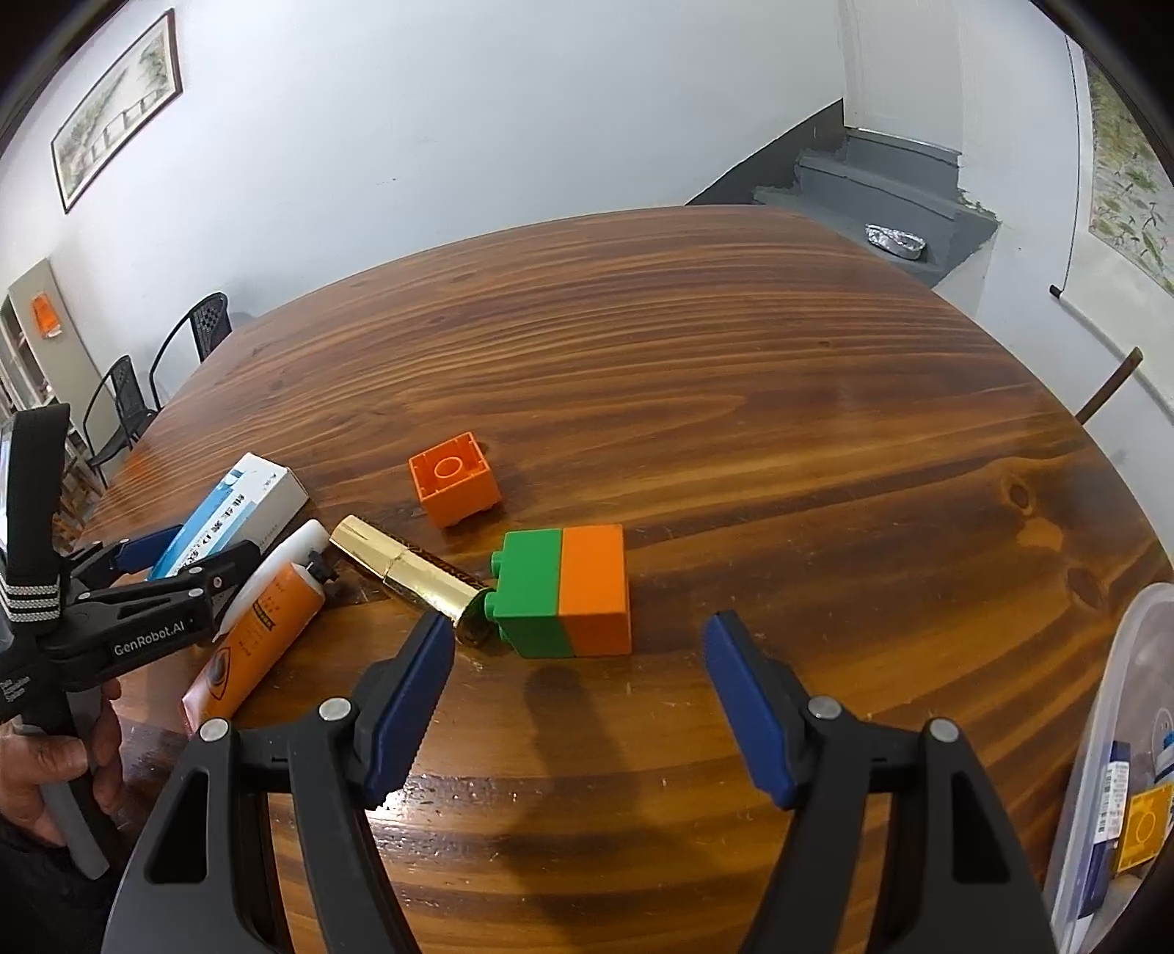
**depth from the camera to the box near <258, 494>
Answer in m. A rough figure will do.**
0.19 m

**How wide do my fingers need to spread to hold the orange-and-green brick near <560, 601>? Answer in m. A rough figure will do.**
0.04 m

